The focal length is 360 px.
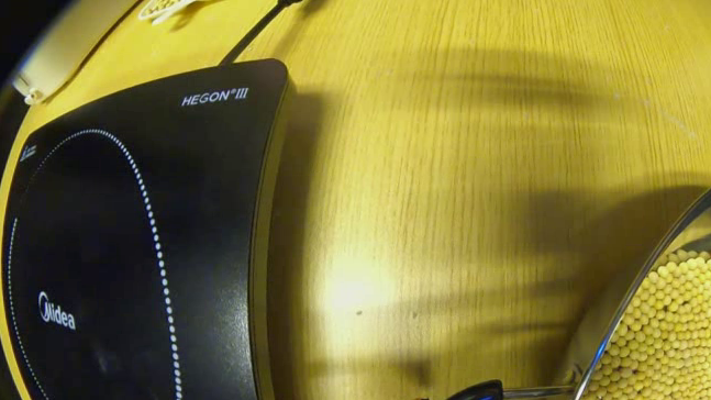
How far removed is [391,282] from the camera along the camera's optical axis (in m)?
0.154

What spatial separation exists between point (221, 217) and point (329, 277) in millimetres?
59

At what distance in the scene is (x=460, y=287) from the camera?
0.486ft

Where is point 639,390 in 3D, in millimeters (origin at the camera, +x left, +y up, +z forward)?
(-139, -110, 109)

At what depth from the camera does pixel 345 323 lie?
154 millimetres

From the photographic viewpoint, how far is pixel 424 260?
0.153m

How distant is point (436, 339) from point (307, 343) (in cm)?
6.3

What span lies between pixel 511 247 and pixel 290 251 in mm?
104

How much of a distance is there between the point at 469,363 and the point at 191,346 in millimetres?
126

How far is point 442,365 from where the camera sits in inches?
5.57

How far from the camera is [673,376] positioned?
103mm

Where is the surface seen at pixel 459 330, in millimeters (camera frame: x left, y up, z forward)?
(-45, -67, 144)

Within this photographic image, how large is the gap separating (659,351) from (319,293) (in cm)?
18.1

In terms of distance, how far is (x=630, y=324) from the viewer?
0.125 meters

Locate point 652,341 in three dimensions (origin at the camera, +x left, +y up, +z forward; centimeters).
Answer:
(-14.8, -8.0, 11.7)

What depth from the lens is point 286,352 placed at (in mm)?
156

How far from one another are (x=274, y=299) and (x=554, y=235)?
140 mm

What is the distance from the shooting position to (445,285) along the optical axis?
149 millimetres
